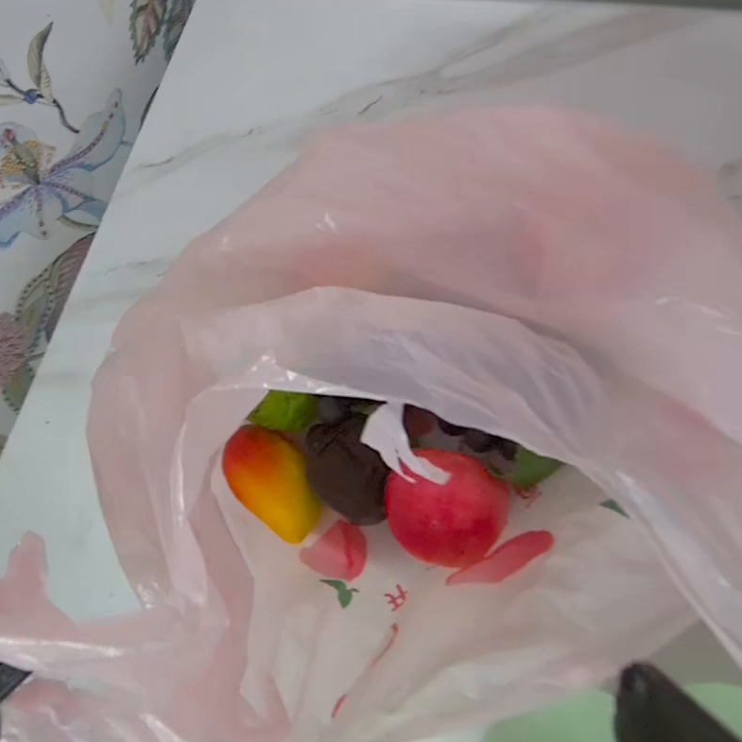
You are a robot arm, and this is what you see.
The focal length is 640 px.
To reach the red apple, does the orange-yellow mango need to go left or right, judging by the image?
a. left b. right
b
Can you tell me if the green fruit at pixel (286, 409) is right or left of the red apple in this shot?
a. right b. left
b
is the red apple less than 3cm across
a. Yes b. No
b
